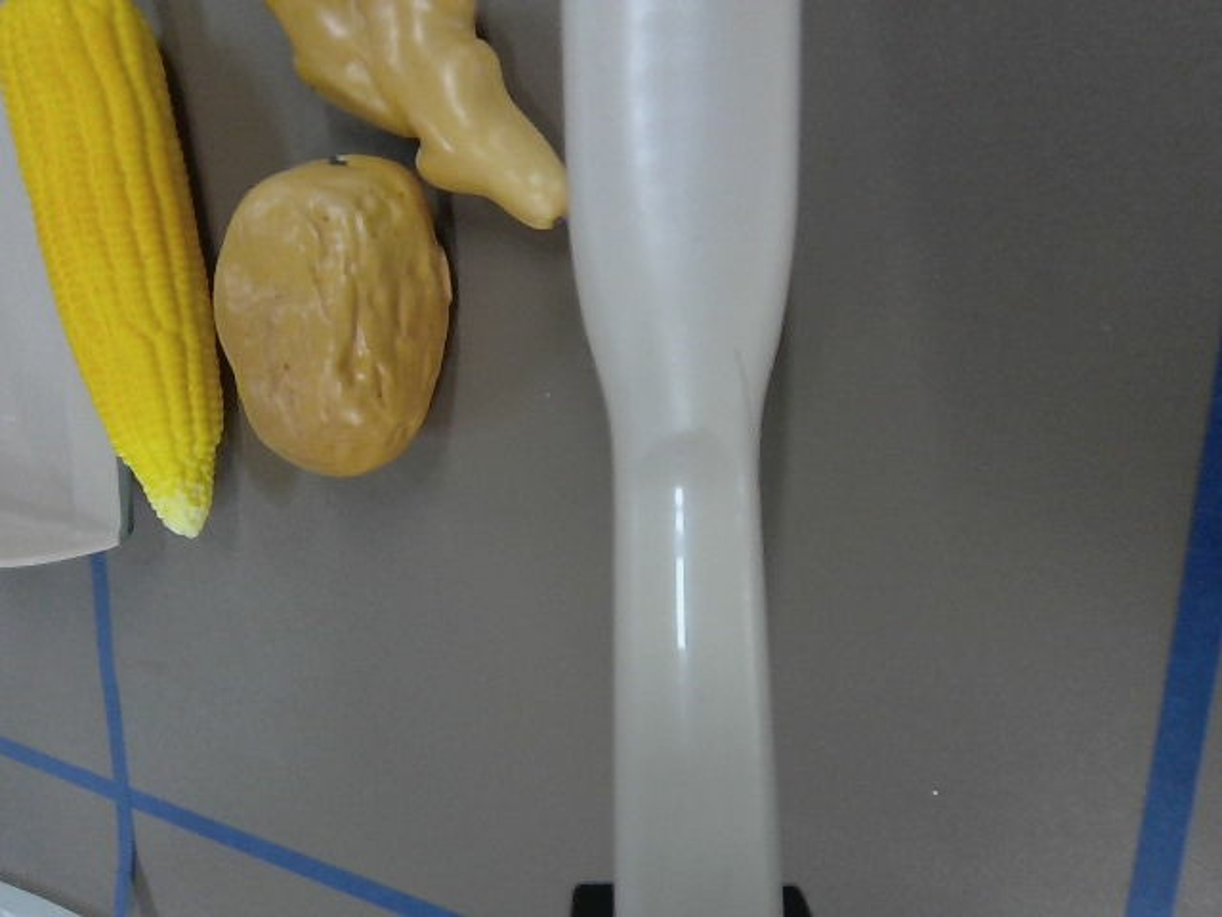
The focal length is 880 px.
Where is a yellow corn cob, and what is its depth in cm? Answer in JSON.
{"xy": [83, 77], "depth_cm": 27.3}
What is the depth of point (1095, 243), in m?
0.20
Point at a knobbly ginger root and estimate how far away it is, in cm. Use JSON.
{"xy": [405, 65], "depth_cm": 23.8}
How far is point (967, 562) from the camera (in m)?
0.23
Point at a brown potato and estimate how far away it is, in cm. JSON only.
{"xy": [333, 272], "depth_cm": 23.5}
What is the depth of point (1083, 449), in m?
0.21
